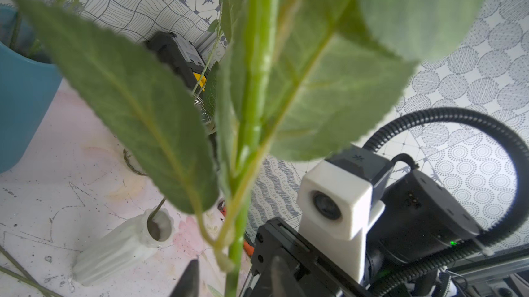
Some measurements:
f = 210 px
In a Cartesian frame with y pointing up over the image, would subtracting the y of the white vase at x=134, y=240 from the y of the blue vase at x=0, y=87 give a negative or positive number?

Positive.

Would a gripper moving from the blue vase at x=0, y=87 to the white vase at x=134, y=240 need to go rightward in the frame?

Yes.

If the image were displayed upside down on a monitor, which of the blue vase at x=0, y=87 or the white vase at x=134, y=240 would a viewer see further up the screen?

The white vase.

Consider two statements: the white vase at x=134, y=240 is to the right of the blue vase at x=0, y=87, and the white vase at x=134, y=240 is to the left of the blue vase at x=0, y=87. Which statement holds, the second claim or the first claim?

The first claim.

